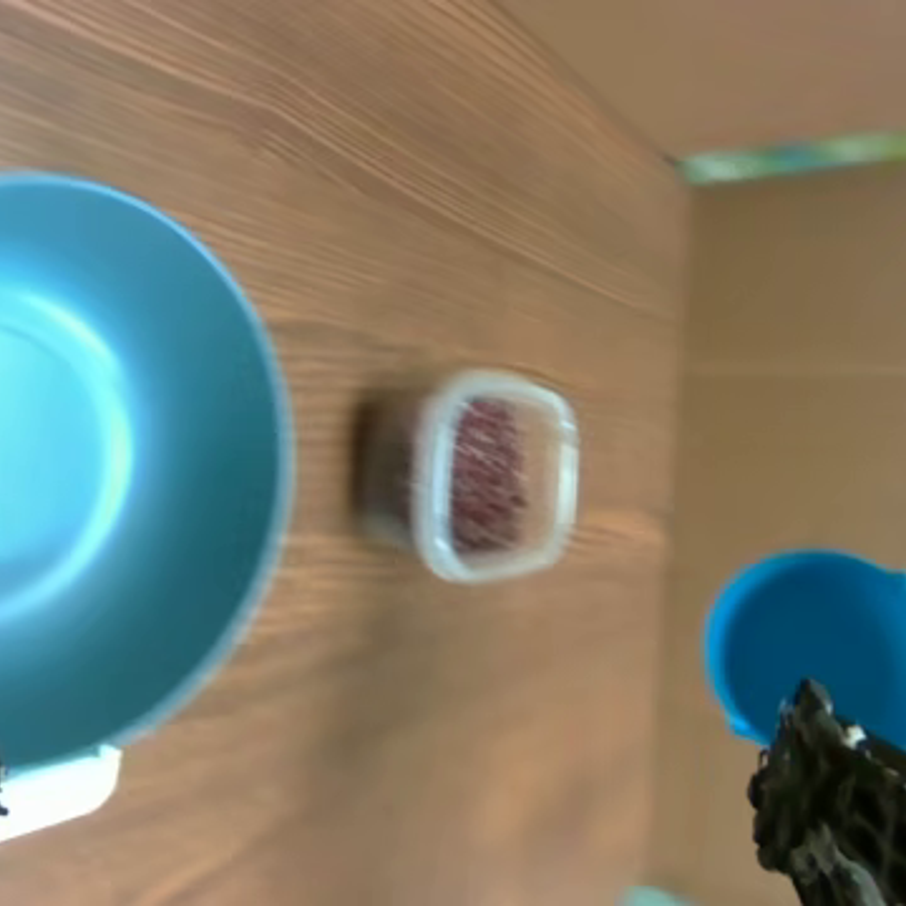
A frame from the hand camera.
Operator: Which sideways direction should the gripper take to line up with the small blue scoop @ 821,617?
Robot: right
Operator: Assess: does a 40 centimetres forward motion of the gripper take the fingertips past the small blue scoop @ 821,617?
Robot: Yes
